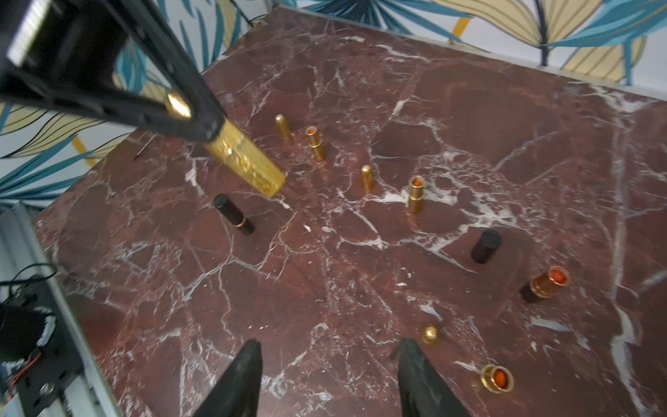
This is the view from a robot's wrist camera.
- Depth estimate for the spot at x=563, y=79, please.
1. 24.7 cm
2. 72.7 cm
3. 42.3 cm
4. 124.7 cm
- 3
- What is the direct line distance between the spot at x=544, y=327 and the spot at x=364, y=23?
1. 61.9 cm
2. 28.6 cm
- 1
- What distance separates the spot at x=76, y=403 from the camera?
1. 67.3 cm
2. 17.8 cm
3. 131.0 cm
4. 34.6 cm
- 4
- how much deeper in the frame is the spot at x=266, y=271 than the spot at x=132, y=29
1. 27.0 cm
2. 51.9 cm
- 1
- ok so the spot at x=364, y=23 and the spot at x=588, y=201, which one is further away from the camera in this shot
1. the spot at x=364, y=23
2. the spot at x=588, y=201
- 1
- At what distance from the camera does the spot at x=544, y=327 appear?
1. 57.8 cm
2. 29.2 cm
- 2
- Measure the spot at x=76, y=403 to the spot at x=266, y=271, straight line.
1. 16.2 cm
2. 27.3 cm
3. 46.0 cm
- 2
